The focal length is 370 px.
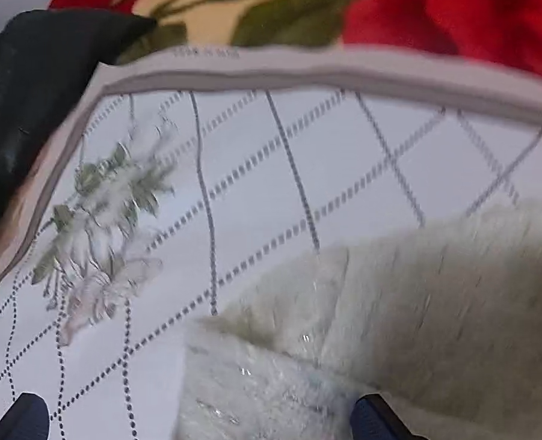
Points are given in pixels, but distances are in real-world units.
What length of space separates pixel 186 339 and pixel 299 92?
181 millimetres

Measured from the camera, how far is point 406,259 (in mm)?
169

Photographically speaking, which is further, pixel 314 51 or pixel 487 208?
pixel 314 51

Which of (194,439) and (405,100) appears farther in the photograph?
(405,100)

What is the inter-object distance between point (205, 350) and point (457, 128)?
0.191m

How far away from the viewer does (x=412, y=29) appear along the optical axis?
25.9 cm

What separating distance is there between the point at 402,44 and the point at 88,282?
0.294m

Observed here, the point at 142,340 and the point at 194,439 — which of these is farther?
the point at 142,340

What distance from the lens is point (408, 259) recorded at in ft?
0.553

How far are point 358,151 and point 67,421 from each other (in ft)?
0.788

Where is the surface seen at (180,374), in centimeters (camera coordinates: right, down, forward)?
(-4.5, 7.8, 17.1)

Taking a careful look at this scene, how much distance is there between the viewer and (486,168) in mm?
181

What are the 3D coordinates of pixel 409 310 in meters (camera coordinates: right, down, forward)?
(0.066, 0.039, 0.160)

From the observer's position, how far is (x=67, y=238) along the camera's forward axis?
0.847ft

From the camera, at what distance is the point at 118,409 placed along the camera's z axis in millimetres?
169

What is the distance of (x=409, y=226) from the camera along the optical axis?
17.7cm

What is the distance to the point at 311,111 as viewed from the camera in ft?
0.785
